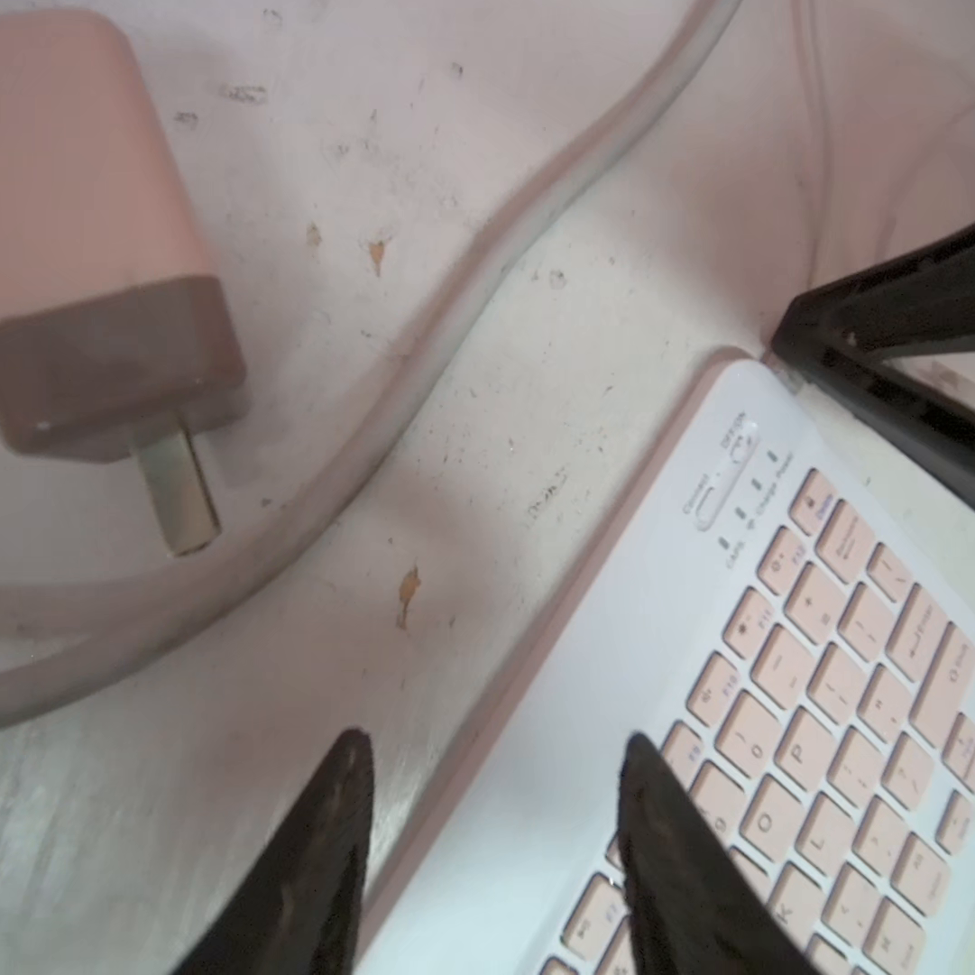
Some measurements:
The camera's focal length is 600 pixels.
<question>Give me the side offset to the keyboard seen at column 758, row 627, measured from the fingertips. Answer in cm.</question>
<answer>6.5 cm right</answer>
<question>Along the tool's pointing axis, how far past the tip is the keyboard seen at column 758, row 627, in cm?</question>
<answer>~4.7 cm</answer>
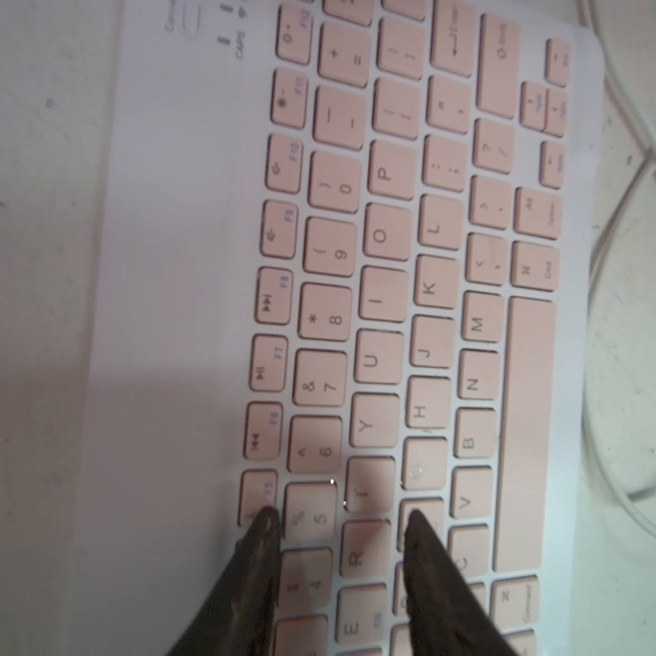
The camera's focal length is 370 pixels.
<question>Give me the side offset to the pink-keyed keyboard seen at column 468, row 394, measured from the fingertips. Answer in cm.</question>
<answer>3.8 cm right</answer>
<question>Along the tool's pointing axis, how far past the tip is the pink-keyed keyboard seen at column 468, row 394, in cm?</question>
<answer>~2.4 cm</answer>
